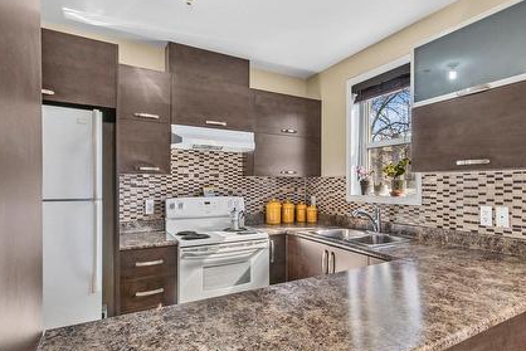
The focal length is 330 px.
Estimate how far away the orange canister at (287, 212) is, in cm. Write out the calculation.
Edge pixels: (288, 200), (288, 224)
Actual size ≈ 26.4 cm
Size in the image = 224 − 200 = 24 px
Depth = focal length × actual size ÷ size in the image = 330 × 26.4 ÷ 24 = 363.0 cm
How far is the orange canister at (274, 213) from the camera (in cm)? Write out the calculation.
Edge pixels: (273, 198), (272, 225)
Actual size ≈ 28.1 cm
Size in the image = √((273 − 272)² + (225 − 198)²) = 27 px
Depth = focal length × actual size ÷ size in the image = 330 × 28.1 ÷ 27 = 343.4 cm
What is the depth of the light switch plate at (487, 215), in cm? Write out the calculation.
Edge pixels: (486, 205), (486, 227)
Actual size ≈ 13.2 cm
Size in the image = 227 − 205 = 22 px
Depth = focal length × actual size ÷ size in the image = 330 × 13.2 ÷ 22 = 198.0 cm
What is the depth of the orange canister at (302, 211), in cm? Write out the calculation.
Edge pixels: (301, 202), (301, 223)
Actual size ≈ 23.2 cm
Size in the image = 223 − 202 = 21 px
Depth = focal length × actual size ÷ size in the image = 330 × 23.2 ÷ 21 = 364.6 cm
